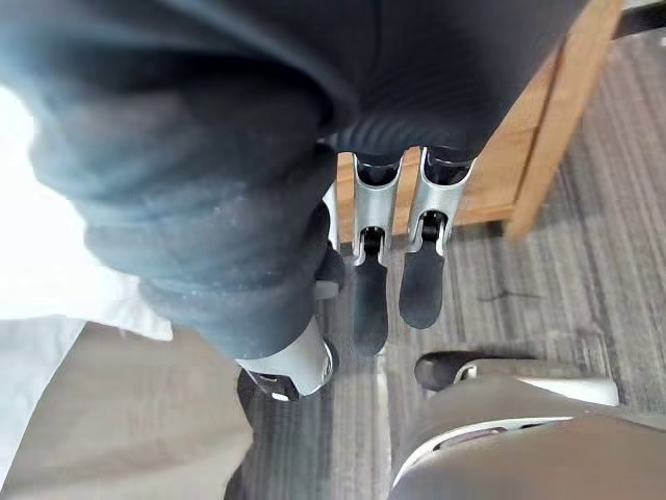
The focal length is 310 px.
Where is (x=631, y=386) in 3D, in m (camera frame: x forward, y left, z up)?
(0.443, -0.436, -0.177)

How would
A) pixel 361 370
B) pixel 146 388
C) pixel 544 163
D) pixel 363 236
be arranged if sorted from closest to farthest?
pixel 363 236 → pixel 146 388 → pixel 544 163 → pixel 361 370

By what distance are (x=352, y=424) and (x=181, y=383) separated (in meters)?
0.314

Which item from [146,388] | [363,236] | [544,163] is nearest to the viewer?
[363,236]

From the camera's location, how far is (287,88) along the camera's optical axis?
0.169 ft

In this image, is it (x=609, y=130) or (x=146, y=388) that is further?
(x=609, y=130)

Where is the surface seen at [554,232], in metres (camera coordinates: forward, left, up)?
(0.519, -0.377, 0.049)

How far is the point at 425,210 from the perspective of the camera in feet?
0.423

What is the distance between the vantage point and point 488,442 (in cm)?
12.8

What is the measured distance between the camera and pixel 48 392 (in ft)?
0.850

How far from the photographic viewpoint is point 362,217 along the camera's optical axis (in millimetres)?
134

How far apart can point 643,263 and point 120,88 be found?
2.199 feet

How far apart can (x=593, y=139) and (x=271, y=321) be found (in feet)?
2.285

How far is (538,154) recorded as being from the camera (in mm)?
422

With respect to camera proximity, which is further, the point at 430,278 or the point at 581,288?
the point at 581,288

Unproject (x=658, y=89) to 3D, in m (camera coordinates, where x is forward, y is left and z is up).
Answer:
(0.520, -0.569, 0.297)

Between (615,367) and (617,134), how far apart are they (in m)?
0.380

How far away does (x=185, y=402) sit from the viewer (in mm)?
361

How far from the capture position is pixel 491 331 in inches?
20.49

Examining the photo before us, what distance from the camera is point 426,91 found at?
2.82 inches

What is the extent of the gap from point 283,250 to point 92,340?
0.322 meters

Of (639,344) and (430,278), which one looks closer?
(430,278)

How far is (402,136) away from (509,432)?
0.412ft
